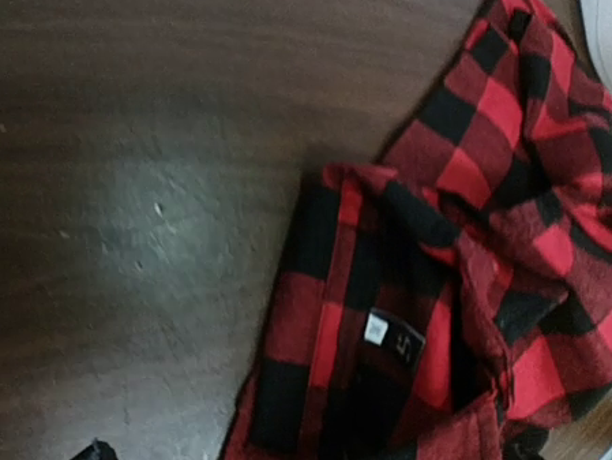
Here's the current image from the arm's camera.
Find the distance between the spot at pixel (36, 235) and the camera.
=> 0.15 meters
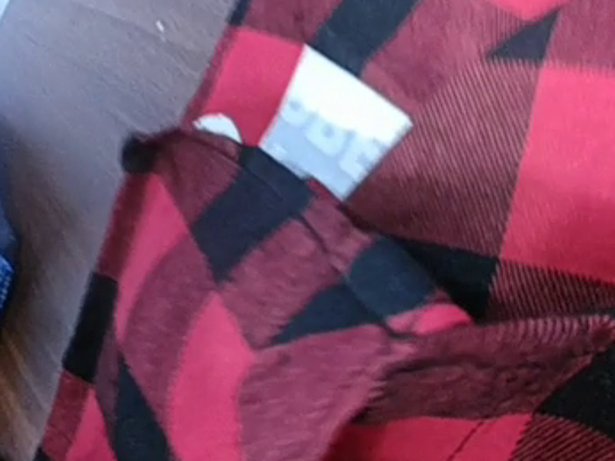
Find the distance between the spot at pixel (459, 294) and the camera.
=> 0.12 meters
